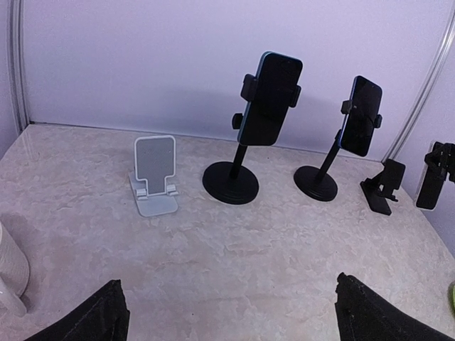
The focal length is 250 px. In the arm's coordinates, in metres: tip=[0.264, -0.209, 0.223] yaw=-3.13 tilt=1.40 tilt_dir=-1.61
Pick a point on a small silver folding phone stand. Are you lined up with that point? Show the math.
Small silver folding phone stand: pixel (153, 150)
Where the gripper would land if it went straight down: below the image
Offset right in the image: about -0.082 m
Offset up in the image: about 0.269 m
Image right, in the arm's axes = (cos(yaw), sin(yaw)) = (cos(-3.13), sin(-3.13)) = (-1.000, -0.012)
Image up, in the arm's axes = (-sin(yaw), cos(yaw)) = (0.012, -1.000)
Move = offset right * image right + offset up * image up = -0.082 * (-1.000, -0.012) + 0.269 * (0.012, -1.000) = (0.085, -0.268) m
Goal = tip + move = (0.264, -0.209) + (0.085, -0.268) = (0.349, -0.477) m
Distance to move = sqrt(0.085^2 + (-0.268)^2) = 0.281 m
Lined up (within 0.02 m)? 0.281 >= 0.02, so no
